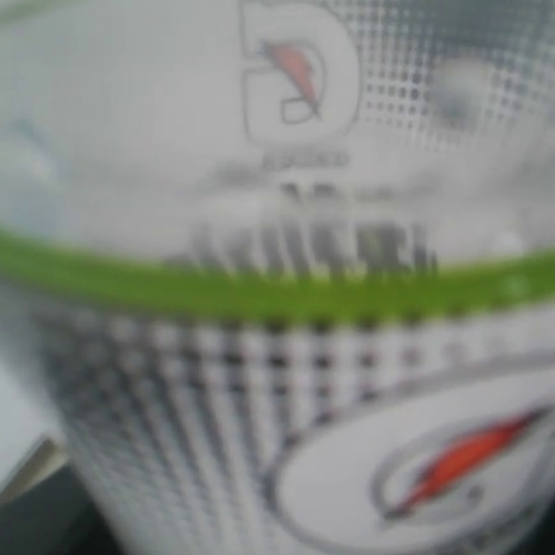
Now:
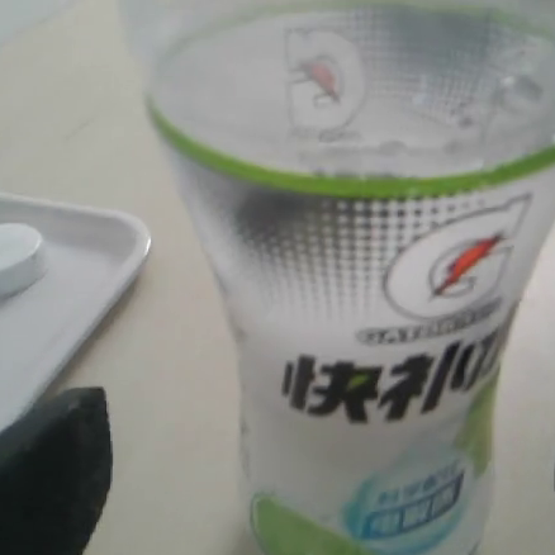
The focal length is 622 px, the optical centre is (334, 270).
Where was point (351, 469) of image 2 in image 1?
out of view
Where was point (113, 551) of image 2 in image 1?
out of view
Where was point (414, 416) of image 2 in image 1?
out of view
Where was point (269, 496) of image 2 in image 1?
out of view
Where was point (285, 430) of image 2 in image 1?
out of view
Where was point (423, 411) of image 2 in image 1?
out of view
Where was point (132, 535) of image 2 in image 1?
out of view
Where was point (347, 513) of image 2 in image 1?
out of view
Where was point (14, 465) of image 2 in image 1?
on the gripper
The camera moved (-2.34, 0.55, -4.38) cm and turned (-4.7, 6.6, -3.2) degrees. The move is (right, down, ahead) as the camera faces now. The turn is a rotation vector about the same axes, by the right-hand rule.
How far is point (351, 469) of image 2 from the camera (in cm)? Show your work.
Match in image 1: out of view, so can't triangulate
Depth by eye: about 12.1 cm
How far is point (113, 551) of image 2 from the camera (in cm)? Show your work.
Match in image 1: out of view, so can't triangulate
Depth by eye: about 18.8 cm
